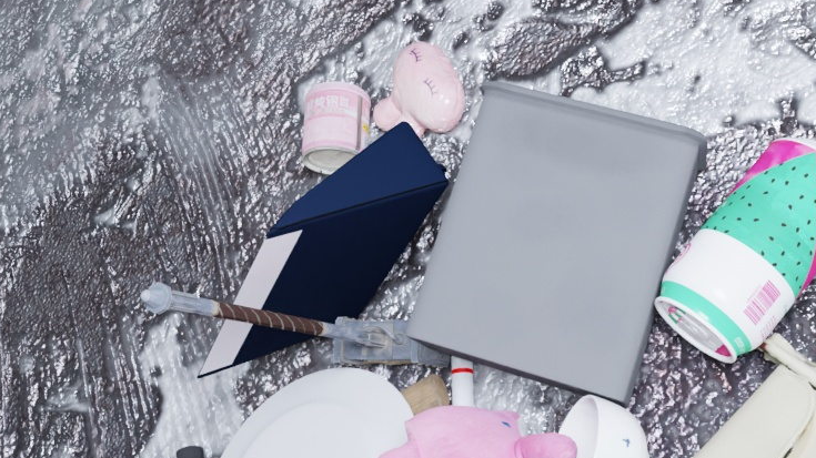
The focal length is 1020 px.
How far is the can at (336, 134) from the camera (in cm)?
104.1
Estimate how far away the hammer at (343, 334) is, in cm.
81.9
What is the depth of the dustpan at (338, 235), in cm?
90.4
